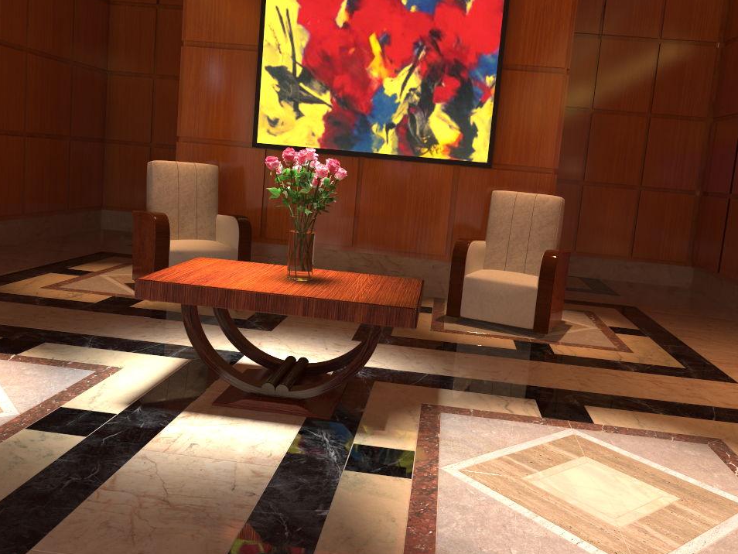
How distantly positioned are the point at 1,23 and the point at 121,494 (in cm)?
556

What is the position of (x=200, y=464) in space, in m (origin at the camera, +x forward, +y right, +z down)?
(2.42, -0.58, 0.65)

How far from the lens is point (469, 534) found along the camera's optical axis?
2110 mm

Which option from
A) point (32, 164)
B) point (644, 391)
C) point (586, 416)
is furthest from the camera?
point (32, 164)

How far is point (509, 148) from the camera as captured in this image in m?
5.54

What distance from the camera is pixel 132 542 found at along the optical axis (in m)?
1.93

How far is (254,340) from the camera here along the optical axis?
405 cm

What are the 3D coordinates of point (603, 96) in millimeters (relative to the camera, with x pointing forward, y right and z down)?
(7451, 2581, -1991)

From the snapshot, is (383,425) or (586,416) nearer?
(383,425)

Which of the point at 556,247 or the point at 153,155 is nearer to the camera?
the point at 556,247

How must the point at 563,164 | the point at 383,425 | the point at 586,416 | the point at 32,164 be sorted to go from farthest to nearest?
the point at 563,164, the point at 32,164, the point at 586,416, the point at 383,425

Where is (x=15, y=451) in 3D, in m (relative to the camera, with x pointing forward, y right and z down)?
(2.40, -1.22, 0.60)

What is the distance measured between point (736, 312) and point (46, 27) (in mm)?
7249

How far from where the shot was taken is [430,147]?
5.55m

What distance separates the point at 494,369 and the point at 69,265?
12.8 ft

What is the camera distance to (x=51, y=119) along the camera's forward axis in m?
7.07

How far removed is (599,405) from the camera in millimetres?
3407

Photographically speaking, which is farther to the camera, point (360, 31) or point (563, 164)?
point (563, 164)

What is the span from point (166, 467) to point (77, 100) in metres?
6.27

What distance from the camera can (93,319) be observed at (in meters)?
4.19

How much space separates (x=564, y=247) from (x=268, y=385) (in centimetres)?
552

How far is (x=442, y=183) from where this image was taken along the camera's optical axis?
5.65m

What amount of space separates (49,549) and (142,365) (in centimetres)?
161
